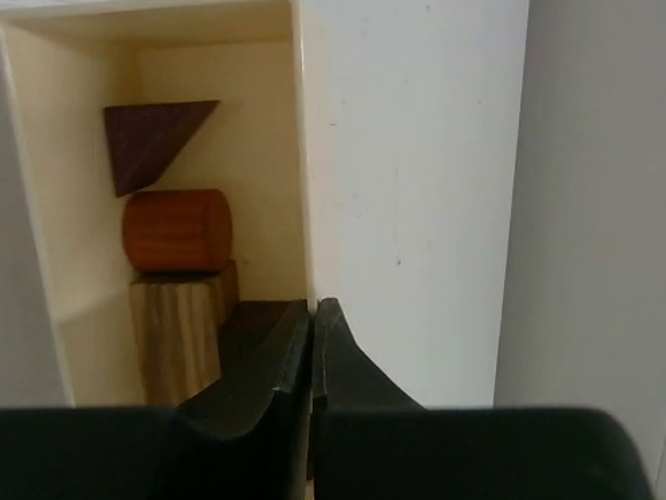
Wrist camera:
**Determine the additional camera distance of the point at <6, 294> over the cream box at <35, 183>.**
~31mm.

**Given the wood blocks at <178, 232> and the point at <314, 347>, return the one farther from the camera.**
The wood blocks at <178, 232>.

**How far away does the point at <382, 38> sit from the point where this was shot?**
~282mm.

**What depth does the camera see the point at <623, 171> at?**
~462mm.

**Can you see whether the point at <531, 276> or the point at <65, 42> is farther from the camera?**
The point at <531, 276>.

